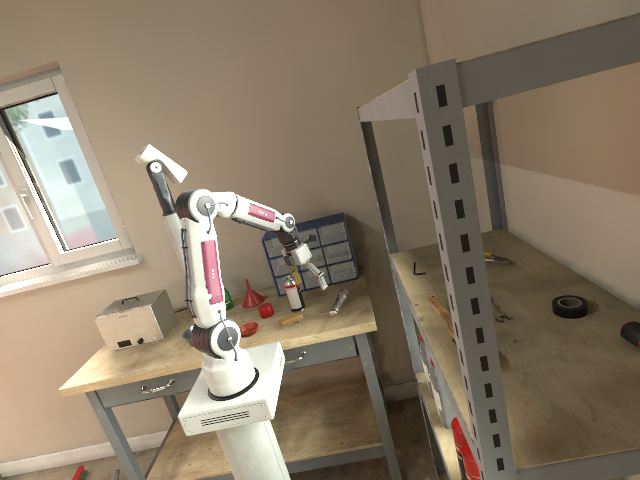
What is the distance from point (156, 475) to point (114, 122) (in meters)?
1.670

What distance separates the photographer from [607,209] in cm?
77.0

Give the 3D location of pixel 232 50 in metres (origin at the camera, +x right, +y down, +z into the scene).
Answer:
(-0.391, -0.848, 1.741)

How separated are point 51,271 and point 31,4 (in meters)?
1.312

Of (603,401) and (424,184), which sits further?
(424,184)

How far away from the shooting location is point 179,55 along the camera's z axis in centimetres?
175.3

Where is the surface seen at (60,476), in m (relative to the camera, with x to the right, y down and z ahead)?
(-1.563, 1.424, 2.344)

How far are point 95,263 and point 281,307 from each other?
1131 millimetres

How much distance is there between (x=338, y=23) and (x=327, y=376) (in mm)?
1797

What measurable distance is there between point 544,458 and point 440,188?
15.44 inches

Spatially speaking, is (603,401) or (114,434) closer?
(603,401)

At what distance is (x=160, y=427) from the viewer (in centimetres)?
234.6

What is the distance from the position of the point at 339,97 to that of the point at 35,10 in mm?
1392

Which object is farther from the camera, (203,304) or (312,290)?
(312,290)

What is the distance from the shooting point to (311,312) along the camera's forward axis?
64.79 inches

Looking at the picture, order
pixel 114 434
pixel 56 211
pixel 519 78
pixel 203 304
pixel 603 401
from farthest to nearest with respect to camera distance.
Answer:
pixel 56 211
pixel 114 434
pixel 203 304
pixel 603 401
pixel 519 78

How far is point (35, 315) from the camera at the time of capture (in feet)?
7.054

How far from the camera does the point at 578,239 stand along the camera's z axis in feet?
2.941

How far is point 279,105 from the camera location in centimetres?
180.3

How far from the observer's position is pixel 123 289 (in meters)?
2.091

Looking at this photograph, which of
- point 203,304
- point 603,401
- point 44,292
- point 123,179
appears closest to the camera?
point 603,401

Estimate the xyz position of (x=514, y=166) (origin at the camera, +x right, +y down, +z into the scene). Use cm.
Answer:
(56.8, -21.5, 113.7)

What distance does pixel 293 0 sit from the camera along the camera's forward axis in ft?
5.506
